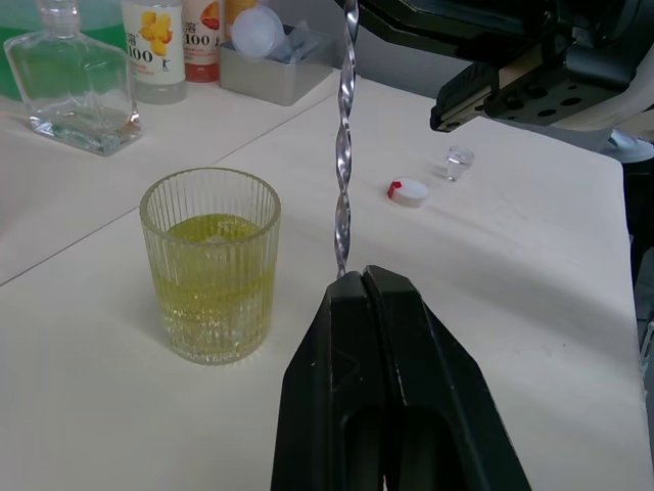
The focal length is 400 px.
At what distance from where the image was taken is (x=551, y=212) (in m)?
0.430

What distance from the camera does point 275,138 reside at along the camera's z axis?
47.5cm

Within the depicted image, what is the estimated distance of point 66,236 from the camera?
310 mm

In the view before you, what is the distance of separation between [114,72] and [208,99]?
177 millimetres

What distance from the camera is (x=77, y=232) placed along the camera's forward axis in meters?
0.315

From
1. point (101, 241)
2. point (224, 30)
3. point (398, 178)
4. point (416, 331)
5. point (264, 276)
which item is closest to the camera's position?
point (416, 331)

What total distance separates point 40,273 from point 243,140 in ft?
0.820

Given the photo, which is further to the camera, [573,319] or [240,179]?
[573,319]

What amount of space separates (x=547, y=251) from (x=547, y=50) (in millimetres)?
300

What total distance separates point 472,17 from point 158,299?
0.650 ft

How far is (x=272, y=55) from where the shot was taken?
50.7 cm

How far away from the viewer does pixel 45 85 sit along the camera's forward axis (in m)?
0.357

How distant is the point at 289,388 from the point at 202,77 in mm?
556

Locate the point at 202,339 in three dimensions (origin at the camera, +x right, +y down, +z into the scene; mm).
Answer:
(-69, 52, 225)

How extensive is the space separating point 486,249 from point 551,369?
12.4 centimetres

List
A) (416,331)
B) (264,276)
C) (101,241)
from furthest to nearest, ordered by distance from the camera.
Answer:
(101,241)
(264,276)
(416,331)

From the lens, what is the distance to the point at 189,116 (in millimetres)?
487

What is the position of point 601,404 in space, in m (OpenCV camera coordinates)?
(0.177, 0.103, 0.258)

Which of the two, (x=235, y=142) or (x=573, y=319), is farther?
(x=235, y=142)

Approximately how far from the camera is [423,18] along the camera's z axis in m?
0.114

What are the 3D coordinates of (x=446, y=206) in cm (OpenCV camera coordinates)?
(12.1, -4.0, 41.2)

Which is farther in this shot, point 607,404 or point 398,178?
point 398,178

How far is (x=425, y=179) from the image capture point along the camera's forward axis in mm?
446
